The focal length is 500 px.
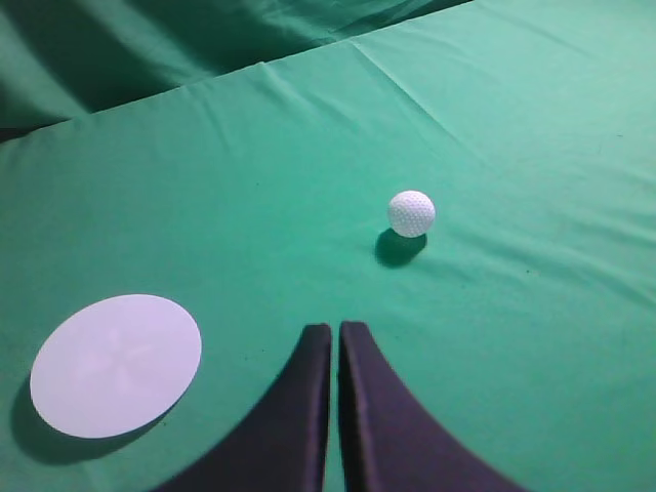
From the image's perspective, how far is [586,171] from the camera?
401mm

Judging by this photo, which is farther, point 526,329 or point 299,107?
point 299,107

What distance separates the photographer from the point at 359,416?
7.9 centimetres

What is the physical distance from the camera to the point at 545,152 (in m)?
0.420

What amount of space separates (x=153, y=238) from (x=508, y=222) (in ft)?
0.883

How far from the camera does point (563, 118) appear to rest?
0.448 metres

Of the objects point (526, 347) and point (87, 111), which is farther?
point (87, 111)

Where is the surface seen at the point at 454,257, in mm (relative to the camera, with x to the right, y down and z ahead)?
(87, 18, 354)

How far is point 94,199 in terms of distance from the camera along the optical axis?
424 millimetres

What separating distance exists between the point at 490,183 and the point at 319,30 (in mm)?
274

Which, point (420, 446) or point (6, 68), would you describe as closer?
point (420, 446)

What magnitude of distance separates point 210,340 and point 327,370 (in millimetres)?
245

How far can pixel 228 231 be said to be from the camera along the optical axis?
390 millimetres

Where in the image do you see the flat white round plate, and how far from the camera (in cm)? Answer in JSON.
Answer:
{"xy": [116, 363], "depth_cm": 31.3}

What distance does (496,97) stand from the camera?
0.474m

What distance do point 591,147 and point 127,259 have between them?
15.00 inches

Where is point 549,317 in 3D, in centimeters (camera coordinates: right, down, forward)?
(13.6, 5.3, 31.5)

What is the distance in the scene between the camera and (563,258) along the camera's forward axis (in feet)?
1.131
